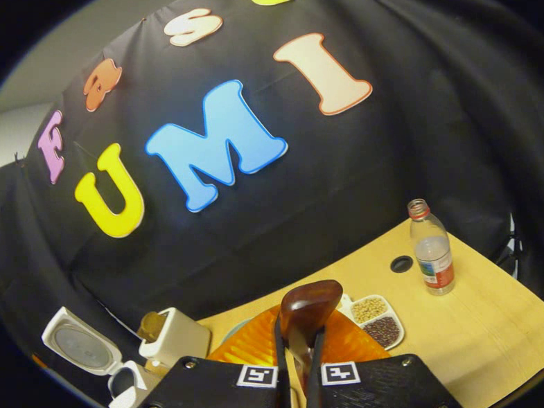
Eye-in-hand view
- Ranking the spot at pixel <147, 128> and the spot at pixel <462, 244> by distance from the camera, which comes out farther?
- The spot at pixel <147, 128>
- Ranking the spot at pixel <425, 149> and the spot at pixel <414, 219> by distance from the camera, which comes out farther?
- The spot at pixel <425, 149>
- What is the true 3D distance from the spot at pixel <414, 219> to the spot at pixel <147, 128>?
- About 70.5 centimetres
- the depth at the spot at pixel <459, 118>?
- About 39.7 centimetres
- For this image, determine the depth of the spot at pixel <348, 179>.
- About 55.4 centimetres
